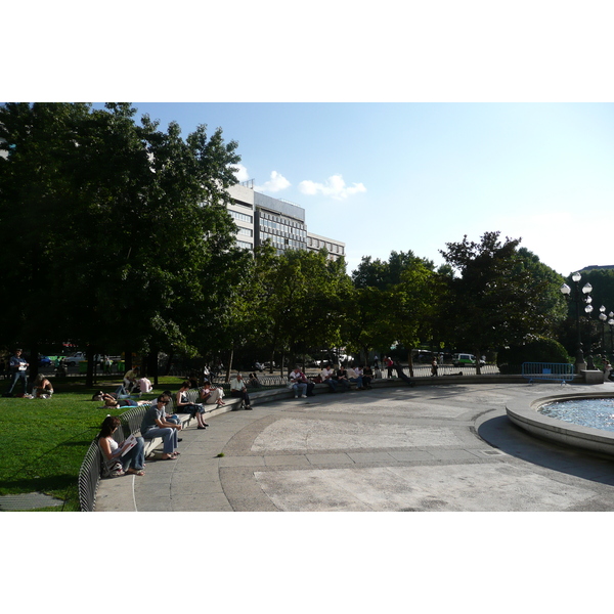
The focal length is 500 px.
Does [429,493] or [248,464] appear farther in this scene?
[248,464]

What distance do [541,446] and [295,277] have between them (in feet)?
78.8

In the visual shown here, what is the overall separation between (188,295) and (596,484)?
17.5 metres

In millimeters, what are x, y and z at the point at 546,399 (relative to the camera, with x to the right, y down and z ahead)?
(8018, 3094, 16812)

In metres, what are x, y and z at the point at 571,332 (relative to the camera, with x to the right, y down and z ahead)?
(25.66, 2.43, 48.81)

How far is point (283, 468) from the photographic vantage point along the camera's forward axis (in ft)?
28.3

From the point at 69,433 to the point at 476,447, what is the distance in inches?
329

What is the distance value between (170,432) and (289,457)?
2.29 metres

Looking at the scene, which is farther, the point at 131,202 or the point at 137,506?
the point at 131,202

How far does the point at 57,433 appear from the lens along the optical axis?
1014 cm

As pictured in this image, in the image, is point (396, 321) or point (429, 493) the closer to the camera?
point (429, 493)

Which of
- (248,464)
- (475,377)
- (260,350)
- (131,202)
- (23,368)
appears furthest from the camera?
(260,350)

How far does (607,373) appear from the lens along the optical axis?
29625 millimetres

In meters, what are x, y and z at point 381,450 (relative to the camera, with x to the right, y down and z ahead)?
(1.49, 2.89, 10.10)

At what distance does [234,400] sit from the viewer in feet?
54.3

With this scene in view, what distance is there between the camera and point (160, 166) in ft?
70.8

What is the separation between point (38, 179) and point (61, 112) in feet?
12.4

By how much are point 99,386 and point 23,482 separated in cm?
1917

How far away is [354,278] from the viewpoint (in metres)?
72.1

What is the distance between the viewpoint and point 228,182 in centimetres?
2442

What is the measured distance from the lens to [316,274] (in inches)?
1405

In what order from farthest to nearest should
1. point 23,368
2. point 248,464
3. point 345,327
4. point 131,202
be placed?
point 345,327, point 131,202, point 23,368, point 248,464

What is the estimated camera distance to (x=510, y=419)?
13156 millimetres
